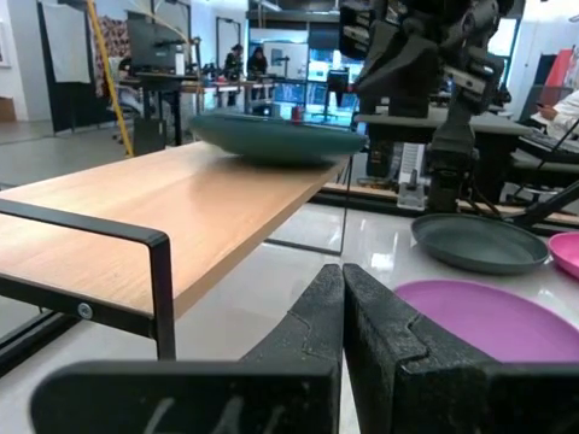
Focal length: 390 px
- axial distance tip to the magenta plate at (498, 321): 24.6 centimetres
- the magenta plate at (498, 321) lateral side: right
